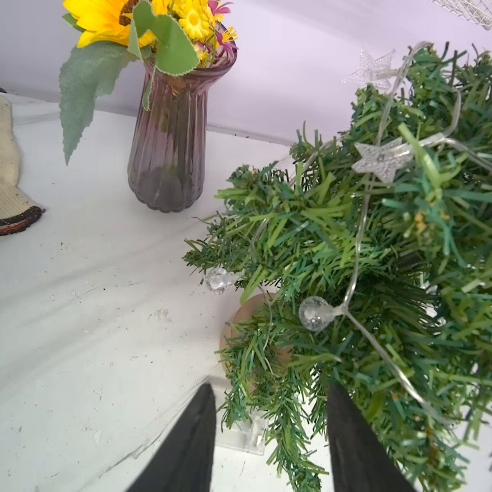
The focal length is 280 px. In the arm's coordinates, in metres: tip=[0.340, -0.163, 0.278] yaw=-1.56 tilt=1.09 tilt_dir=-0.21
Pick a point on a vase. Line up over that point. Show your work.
Vase: pixel (168, 144)
Where the gripper would land: (180, 423)
Offset right in the image ≈ -0.073 m
Offset up in the image ≈ 0.245 m
Image right, in the arm's axes = (cos(yaw), sin(yaw)) = (cos(-1.56), sin(-1.56)) = (0.011, -1.000)
Image up, in the arm's axes = (-sin(yaw), cos(yaw)) = (1.000, 0.011)
Move = offset right × image right + offset up × image up = -0.073 × (0.011, -1.000) + 0.245 × (1.000, 0.011) = (0.244, 0.076) m
Target = tip + move = (0.340, -0.163) + (0.244, 0.076) = (0.584, -0.087) m
Distance to move = √(0.244² + 0.076²) = 0.256 m
Lined up before the move (within 0.02 m)? 0.256 ≥ 0.02, so no
